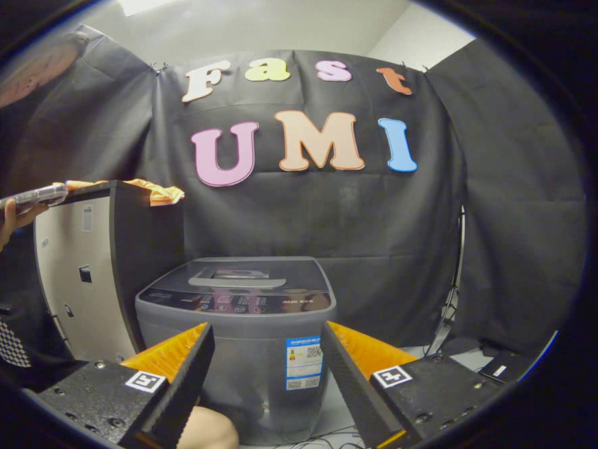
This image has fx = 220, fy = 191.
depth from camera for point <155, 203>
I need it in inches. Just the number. 18.0
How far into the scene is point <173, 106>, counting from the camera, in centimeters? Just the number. 84.7
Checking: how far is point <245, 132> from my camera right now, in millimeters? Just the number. 860
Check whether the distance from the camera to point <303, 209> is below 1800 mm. yes
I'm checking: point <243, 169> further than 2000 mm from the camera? no
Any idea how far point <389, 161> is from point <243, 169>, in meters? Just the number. 0.653
